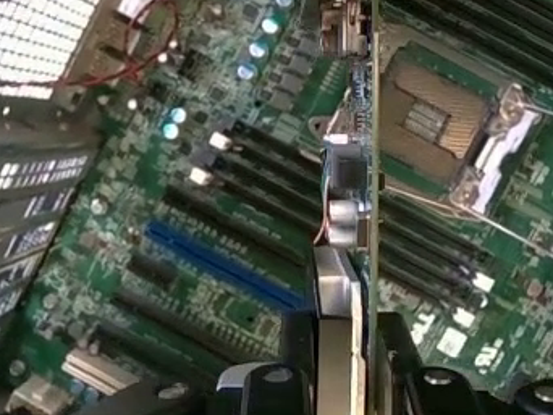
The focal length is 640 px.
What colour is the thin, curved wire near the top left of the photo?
The wire is red.
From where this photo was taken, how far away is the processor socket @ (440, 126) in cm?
31.8
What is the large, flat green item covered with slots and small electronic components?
A circuit board
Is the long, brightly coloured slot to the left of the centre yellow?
No, it is blue.
